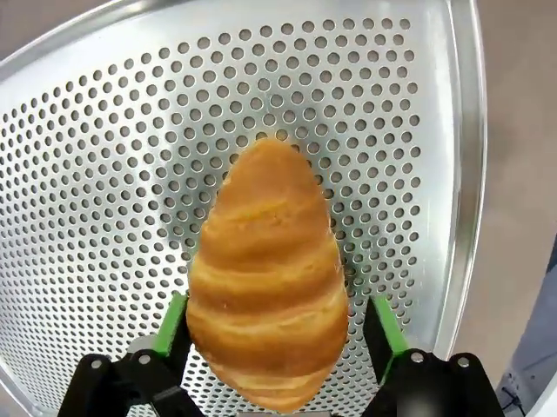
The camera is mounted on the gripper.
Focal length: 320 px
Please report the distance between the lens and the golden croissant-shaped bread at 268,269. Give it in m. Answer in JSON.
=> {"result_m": 0.103}
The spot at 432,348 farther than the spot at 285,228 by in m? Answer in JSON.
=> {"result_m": 0.072}
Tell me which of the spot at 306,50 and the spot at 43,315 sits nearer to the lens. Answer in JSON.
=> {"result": "spot at 306,50"}
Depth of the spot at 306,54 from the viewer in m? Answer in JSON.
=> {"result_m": 0.111}
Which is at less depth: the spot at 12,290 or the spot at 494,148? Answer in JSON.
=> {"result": "spot at 494,148"}
